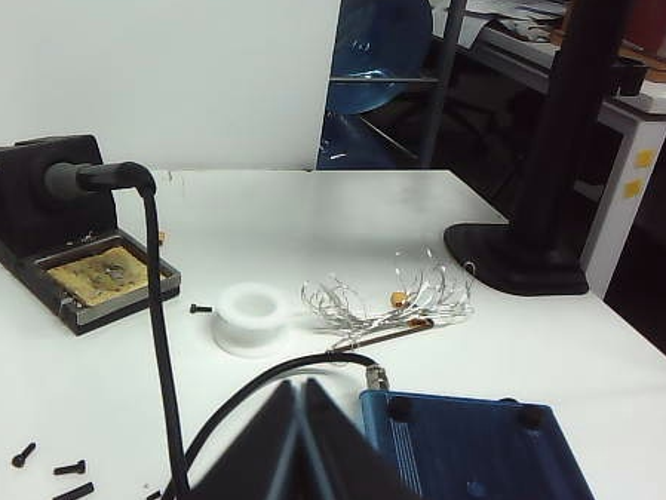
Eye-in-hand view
the spot at pixel 469,309/the spot at pixel 68,340 farther from lens:
the spot at pixel 469,309
estimated depth of the spot at pixel 548,273:
51.9 centimetres
the spot at pixel 202,221 camera depth:
53.3 centimetres
the spot at pixel 261,254 depth estimate:
49.7 centimetres
spatial distance the spot at pixel 548,273 to the spot at pixel 469,309:
8.8 centimetres
camera depth of the spot at pixel 261,199:
58.6 centimetres
the spot at pixel 68,340 distance from the spot at pixel 261,254:
16.2 centimetres
the spot at pixel 192,174 camera depth:
61.2 centimetres
